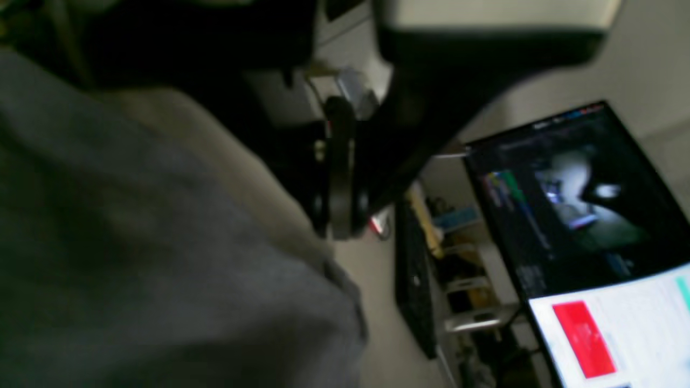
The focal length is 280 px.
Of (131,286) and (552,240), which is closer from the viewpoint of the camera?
(131,286)

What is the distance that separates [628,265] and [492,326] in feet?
0.874

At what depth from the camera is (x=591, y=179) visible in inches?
23.99

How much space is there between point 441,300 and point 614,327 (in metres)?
0.306

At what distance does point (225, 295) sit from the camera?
0.148 meters

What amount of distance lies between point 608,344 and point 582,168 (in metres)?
0.350

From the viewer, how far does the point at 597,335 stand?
48.1 cm

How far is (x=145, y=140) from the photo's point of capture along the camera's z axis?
140 millimetres

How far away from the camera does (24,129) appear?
0.099 metres

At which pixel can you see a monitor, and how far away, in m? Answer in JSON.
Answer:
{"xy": [582, 215], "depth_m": 0.584}

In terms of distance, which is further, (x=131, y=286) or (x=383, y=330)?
(x=383, y=330)

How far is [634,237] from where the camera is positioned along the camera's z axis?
526mm

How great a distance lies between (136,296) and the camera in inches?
4.49

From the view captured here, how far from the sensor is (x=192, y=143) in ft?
0.587

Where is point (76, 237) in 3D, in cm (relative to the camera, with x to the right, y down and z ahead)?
(-9.6, 1.6, 10.4)

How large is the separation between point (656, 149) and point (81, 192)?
1.445 metres

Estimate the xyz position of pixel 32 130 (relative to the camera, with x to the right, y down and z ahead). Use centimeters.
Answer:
(-11.2, -2.2, 10.1)

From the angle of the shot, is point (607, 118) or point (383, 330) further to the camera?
point (607, 118)
